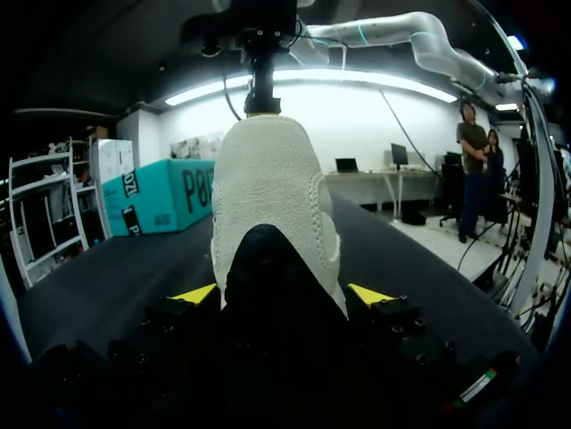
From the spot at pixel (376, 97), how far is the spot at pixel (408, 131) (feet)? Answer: Approx. 2.9 ft.
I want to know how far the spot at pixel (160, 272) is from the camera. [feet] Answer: Approx. 0.6 ft.
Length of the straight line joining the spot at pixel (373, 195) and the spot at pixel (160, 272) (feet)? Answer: Approx. 11.6 ft.
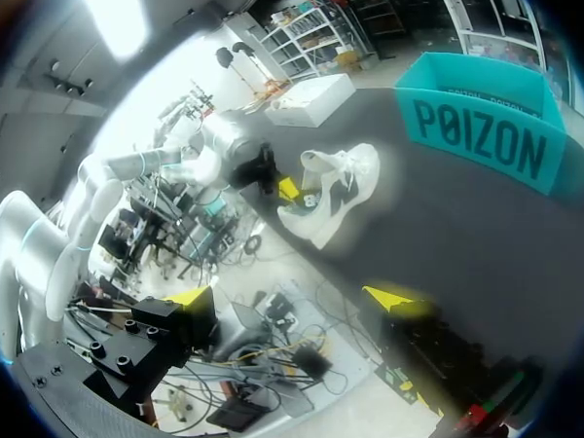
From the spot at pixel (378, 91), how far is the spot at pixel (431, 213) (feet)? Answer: Approx. 2.0 ft.
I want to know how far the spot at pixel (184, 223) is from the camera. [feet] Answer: Approx. 6.8 ft.
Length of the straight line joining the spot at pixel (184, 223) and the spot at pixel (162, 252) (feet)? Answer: Approx. 5.5 ft.
